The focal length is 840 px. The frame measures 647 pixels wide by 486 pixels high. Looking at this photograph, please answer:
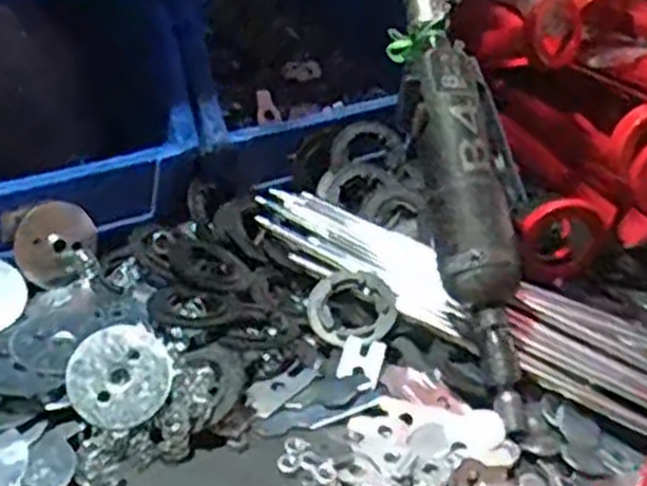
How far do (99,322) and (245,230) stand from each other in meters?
0.119

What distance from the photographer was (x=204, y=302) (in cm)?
43.7

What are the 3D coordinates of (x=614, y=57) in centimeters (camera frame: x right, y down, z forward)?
(22.0, -14.0, 63.6)

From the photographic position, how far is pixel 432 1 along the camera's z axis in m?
0.468

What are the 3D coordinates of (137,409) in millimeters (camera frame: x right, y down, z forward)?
(-84, 75, 377)

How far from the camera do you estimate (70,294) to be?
44.7cm

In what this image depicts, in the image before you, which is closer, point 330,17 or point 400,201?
point 400,201

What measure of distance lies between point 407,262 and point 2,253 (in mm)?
221

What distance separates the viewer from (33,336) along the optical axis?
400mm

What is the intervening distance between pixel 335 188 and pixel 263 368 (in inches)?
6.22

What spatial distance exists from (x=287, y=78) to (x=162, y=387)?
31.8 centimetres

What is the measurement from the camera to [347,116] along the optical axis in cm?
55.3

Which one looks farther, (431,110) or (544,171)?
(544,171)

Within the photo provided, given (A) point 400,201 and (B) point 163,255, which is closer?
(B) point 163,255

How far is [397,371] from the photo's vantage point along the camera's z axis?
0.431 metres

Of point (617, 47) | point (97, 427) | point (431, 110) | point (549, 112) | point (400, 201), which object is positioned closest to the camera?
point (97, 427)

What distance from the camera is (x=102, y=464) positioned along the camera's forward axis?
36.4cm

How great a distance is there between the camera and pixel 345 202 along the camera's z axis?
1.768 ft

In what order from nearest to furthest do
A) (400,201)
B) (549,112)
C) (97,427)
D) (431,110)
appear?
(97,427) < (431,110) < (400,201) < (549,112)

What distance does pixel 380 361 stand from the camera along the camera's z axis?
1.415 feet

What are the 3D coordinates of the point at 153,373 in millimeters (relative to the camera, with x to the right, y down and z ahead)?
(-78, 60, 384)

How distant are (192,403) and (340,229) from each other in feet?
0.513

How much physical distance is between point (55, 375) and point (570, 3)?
1.437ft
